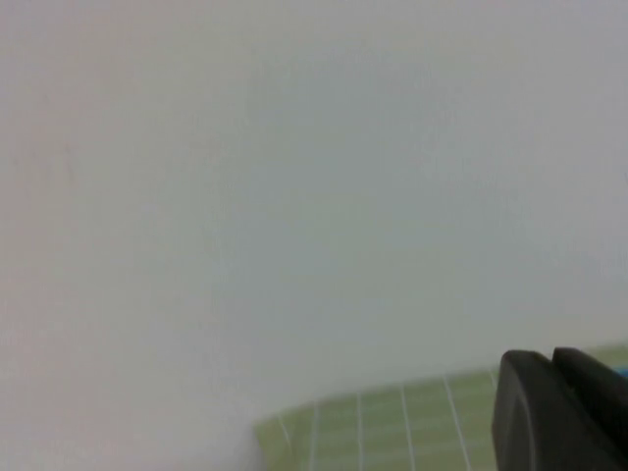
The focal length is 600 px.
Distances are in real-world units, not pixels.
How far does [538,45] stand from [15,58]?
366 mm

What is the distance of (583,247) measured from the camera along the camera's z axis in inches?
18.02

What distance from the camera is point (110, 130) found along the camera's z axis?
441 millimetres

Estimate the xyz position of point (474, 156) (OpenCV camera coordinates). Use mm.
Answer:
(115, -62, 436)

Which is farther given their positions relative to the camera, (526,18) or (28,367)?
(28,367)

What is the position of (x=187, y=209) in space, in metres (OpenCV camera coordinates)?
(-0.098, -0.024, 0.458)

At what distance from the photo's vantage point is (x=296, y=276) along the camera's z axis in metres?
0.47

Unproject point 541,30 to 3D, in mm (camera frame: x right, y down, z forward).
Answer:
(153, -143, 409)

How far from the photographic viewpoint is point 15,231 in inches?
18.46

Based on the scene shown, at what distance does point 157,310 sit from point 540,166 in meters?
0.32

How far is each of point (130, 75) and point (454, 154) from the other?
240 mm

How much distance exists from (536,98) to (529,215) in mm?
86

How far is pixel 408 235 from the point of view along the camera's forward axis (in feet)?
1.50

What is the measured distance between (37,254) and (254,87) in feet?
0.72

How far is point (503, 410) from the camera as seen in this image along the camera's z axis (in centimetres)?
11.2

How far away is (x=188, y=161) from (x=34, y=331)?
20.0cm

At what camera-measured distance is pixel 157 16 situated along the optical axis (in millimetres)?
417

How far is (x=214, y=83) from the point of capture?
0.43m

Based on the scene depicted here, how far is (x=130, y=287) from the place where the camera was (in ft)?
1.58
